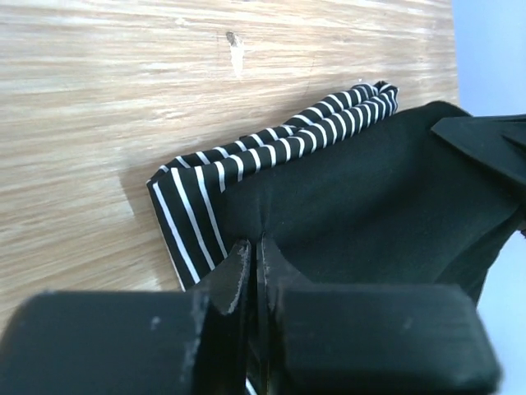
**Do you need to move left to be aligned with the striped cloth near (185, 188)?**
Yes.

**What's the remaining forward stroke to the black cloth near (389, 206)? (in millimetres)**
Roughly 31 mm.

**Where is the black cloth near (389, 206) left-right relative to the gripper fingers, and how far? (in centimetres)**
Something like 7.5 cm right.

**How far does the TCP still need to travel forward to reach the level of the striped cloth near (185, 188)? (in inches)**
The striped cloth near (185, 188): 0.6 in.

